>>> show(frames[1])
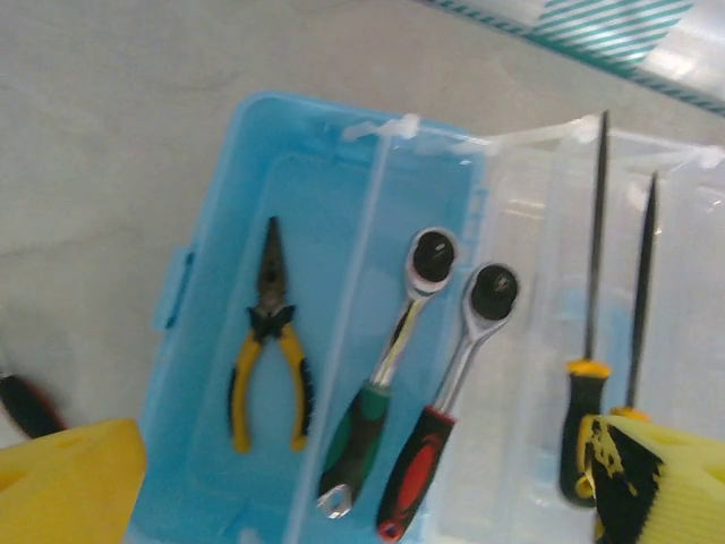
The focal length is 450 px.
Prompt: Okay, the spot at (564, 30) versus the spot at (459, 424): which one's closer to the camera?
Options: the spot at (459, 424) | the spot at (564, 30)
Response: the spot at (459, 424)

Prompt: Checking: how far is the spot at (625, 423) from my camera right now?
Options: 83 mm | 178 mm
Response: 83 mm

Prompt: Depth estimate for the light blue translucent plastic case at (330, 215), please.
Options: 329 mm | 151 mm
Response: 329 mm

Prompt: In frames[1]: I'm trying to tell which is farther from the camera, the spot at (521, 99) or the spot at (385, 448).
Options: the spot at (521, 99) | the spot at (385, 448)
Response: the spot at (521, 99)

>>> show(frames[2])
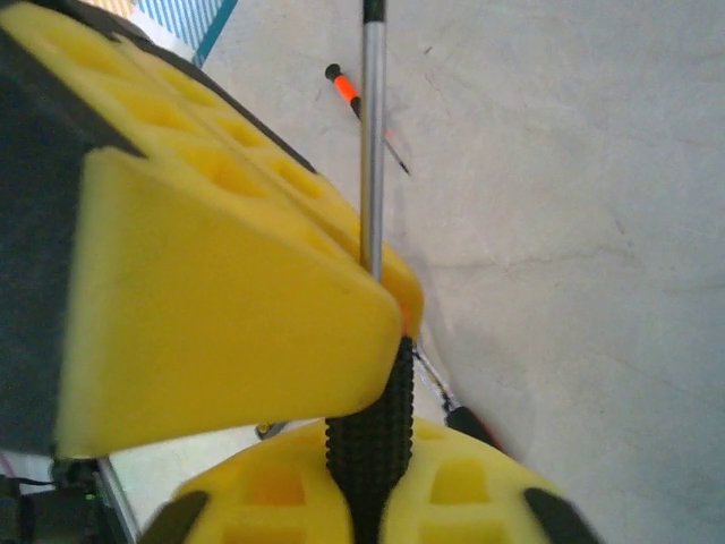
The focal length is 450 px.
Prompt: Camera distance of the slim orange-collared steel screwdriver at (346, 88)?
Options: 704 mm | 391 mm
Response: 391 mm

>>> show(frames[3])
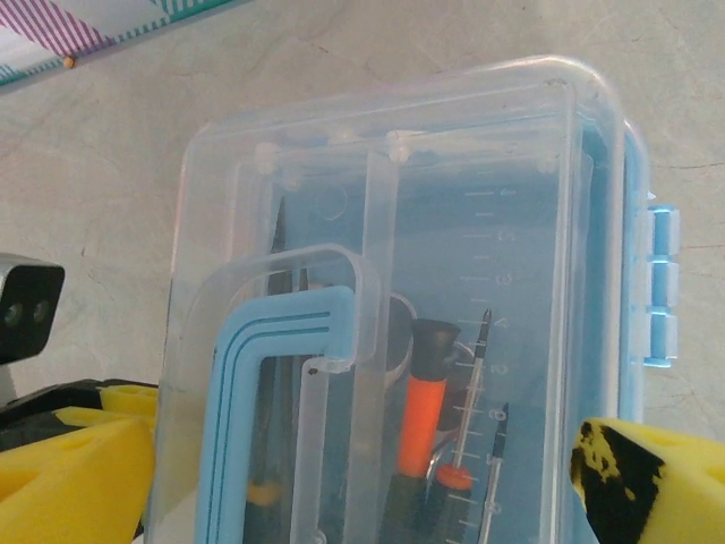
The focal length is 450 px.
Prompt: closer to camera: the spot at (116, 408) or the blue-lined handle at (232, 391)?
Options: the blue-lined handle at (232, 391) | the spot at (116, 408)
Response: the blue-lined handle at (232, 391)

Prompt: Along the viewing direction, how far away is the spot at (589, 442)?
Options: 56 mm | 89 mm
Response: 89 mm

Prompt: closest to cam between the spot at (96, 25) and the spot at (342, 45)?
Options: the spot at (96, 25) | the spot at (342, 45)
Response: the spot at (342, 45)

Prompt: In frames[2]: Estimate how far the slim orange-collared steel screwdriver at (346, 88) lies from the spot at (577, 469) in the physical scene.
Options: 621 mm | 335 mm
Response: 335 mm

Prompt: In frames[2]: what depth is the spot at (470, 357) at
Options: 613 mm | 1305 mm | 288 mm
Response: 288 mm

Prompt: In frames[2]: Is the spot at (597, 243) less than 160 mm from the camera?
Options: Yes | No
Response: No

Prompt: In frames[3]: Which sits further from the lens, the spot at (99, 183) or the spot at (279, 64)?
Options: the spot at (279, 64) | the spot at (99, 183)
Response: the spot at (99, 183)

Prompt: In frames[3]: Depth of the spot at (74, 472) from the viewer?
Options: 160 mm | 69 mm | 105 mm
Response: 69 mm

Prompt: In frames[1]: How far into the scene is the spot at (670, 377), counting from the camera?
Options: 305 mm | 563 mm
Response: 305 mm

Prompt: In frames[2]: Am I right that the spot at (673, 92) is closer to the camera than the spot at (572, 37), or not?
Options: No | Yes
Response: Yes

